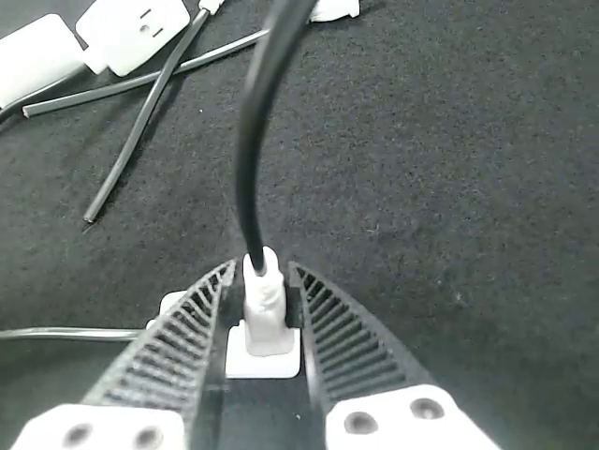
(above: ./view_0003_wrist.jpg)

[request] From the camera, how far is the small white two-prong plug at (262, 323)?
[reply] 125 mm.
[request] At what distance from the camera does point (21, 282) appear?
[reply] 178 mm.
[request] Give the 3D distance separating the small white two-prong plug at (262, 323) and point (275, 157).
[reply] 83 mm.
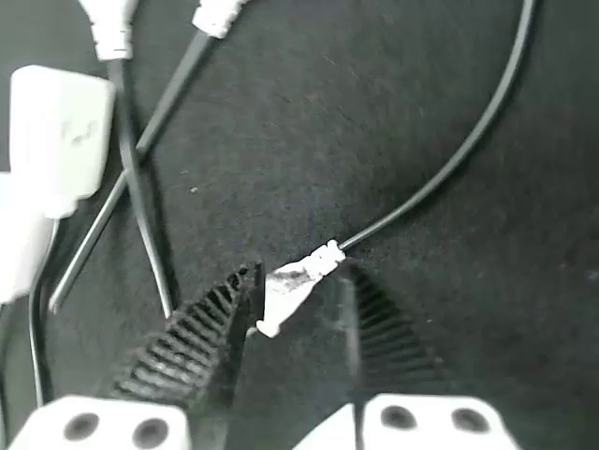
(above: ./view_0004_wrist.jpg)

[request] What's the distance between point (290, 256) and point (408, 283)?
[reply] 44 mm.
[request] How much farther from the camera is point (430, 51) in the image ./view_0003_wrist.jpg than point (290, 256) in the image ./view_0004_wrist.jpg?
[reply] 32 mm.
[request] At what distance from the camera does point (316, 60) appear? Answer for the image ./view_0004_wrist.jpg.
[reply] 150 mm.
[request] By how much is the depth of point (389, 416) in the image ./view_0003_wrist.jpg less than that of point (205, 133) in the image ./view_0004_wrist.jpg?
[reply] 93 mm.
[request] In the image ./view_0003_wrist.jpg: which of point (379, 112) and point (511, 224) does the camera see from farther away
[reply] Point (379, 112).
